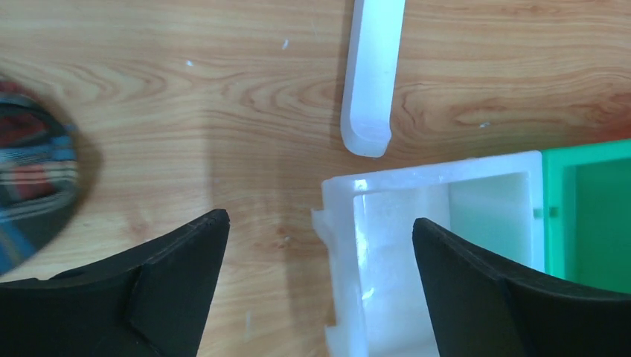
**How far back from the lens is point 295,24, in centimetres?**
Somewhere near 21.9 centimetres.

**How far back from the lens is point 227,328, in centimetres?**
Somewhere near 22.8 centimetres.

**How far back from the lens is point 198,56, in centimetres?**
Somewhere near 20.9 centimetres.

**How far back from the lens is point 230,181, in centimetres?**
Somewhere near 22.0 centimetres.

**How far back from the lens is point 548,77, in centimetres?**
Somewhere near 26.1 centimetres.

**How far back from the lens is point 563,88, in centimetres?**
Somewhere near 26.5 centimetres.

